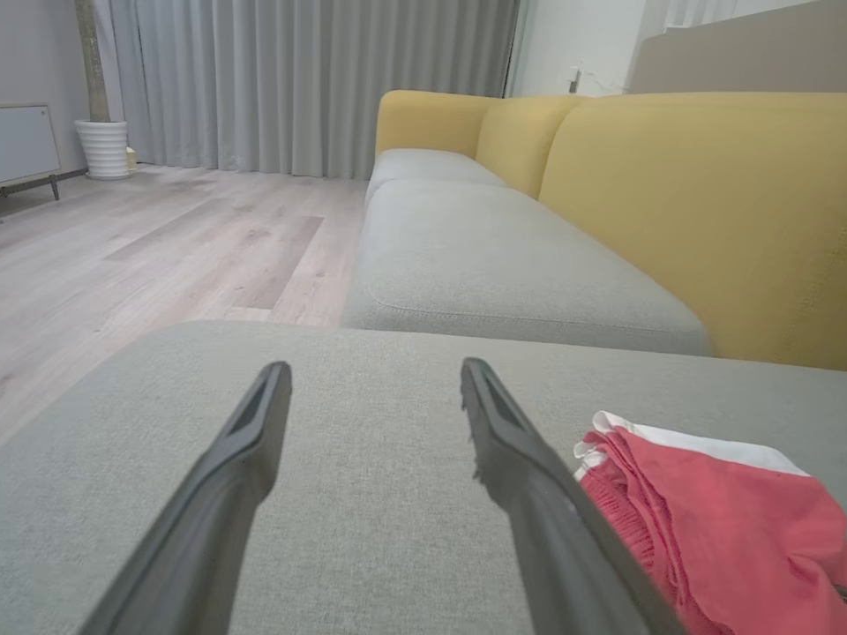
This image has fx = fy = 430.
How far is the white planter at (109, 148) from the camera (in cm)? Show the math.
Physical size ≈ 27.5 cm
Edge pixels: (84, 151), (126, 147)
Apparent size = √((126 - 84)² + (151 - 147)²) = 42 px
Distance = focal length · physical size / apparent size = 430 · 27.5 / 42 = 281.5 cm
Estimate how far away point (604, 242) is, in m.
1.062
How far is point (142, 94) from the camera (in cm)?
343.2
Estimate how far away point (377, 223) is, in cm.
103.3
